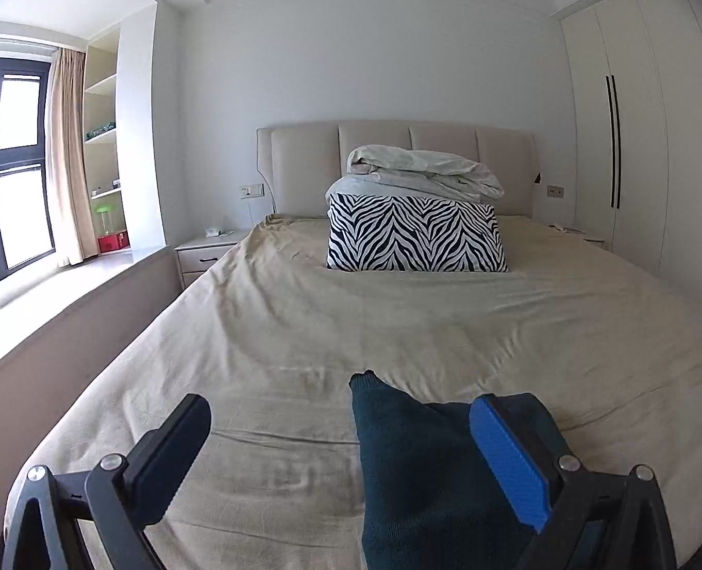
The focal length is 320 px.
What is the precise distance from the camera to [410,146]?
189.9 centimetres

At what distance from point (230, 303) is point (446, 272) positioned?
64.6cm

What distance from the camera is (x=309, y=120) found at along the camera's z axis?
6.450 ft

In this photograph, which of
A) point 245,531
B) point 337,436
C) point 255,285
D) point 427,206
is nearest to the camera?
point 245,531

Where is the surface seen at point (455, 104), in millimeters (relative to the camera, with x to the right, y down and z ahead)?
(752, -1290, 1898)

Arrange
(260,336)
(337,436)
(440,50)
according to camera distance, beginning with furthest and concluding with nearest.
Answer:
1. (440,50)
2. (260,336)
3. (337,436)

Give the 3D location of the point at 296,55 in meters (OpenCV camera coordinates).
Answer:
(-0.367, -1.651, 1.801)

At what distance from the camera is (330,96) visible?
191.0 cm

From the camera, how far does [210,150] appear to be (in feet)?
6.649

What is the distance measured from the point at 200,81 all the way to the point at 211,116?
335mm

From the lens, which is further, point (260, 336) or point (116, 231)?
point (116, 231)

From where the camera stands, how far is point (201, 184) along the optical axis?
211.2cm

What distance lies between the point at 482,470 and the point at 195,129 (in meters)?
2.547

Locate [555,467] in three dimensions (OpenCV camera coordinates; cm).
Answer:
(5.5, 4.7, 6.0)

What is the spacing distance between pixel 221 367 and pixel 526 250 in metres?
1.220

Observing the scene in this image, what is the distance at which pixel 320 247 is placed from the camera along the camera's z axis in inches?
49.61

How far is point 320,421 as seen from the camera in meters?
0.396

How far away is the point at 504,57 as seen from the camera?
1.730 meters

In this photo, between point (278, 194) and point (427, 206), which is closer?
point (427, 206)

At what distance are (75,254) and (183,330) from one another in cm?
197.5

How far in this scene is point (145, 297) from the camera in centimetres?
151.7

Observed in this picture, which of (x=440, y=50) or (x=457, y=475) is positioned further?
(x=440, y=50)

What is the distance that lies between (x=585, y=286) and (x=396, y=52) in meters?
1.966
